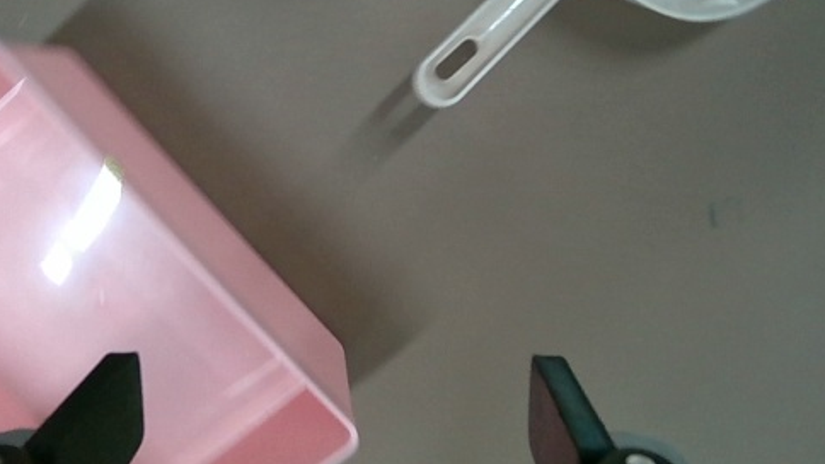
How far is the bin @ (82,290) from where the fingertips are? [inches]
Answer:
About 14.8 in
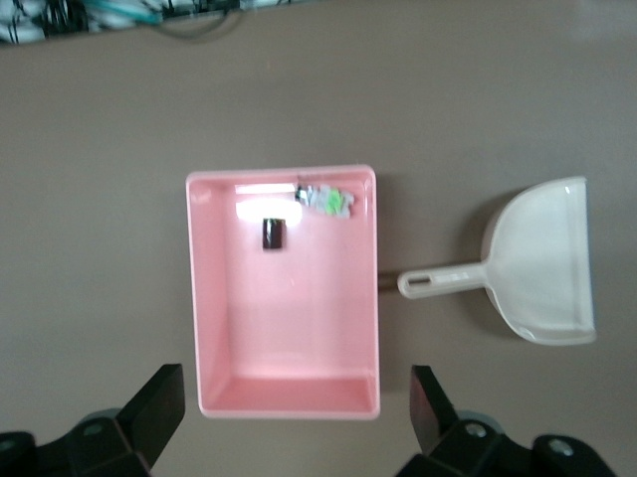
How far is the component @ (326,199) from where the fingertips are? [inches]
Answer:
About 16.7 in
